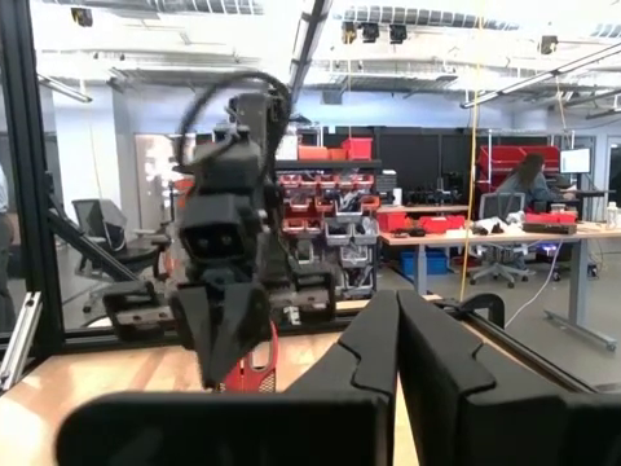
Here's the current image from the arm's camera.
Question: How much farther off is the surface at x=370, y=100 than the surface at x=123, y=357?
Answer: 4.21 m behind.

Question: How far away from the viewer does the surface at x=390, y=66 sit?
Answer: I'd say 4.63 m.

Question: I want to know how far the surface at x=299, y=271 is from the camera.
Answer: Close to 0.36 m.

Question: From where this photo was taken, how far away is the surface at x=434, y=198?
Answer: The surface at x=434, y=198 sits about 4.28 m away.

Question: Please tell me the depth of the surface at x=546, y=67 as seen from the camera.
Answer: About 4.46 m.

Question: Tell me the distance from the viewpoint to the surface at x=172, y=99.
Answer: 4.93 m from the camera.

